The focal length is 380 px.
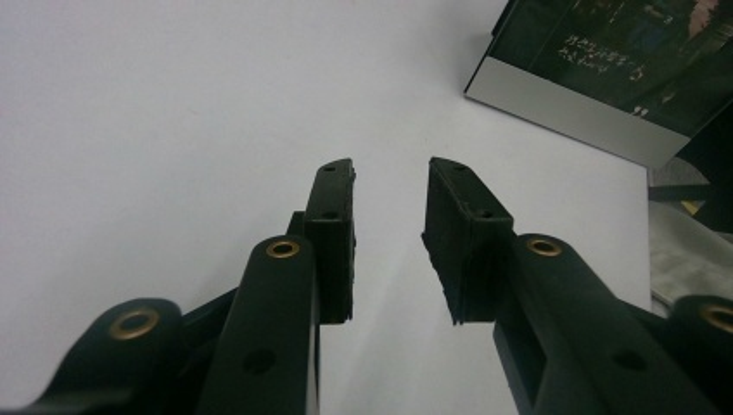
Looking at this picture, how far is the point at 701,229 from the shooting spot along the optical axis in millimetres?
287

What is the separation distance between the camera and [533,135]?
0.261 metres

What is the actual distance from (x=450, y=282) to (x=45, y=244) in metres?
0.153

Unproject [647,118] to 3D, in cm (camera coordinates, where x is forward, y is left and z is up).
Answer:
(24.7, -18.6, 5.9)

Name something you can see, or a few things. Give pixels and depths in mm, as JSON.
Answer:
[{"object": "panel", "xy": [597, 78], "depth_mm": 238}]

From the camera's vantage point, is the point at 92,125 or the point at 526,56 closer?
the point at 92,125

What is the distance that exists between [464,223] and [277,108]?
159 mm

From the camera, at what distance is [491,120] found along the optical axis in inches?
10.13

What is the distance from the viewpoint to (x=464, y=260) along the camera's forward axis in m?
0.082

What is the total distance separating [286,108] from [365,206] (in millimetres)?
75

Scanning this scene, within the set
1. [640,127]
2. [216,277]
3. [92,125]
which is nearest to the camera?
[216,277]

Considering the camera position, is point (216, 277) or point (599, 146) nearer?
point (216, 277)

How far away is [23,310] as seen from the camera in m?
0.131

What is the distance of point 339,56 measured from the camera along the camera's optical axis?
25.0cm

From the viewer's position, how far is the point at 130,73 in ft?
0.649

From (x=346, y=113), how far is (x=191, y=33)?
0.349 ft

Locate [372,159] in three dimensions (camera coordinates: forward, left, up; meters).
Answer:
(0.210, -0.003, 0.027)

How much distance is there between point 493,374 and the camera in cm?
16.2
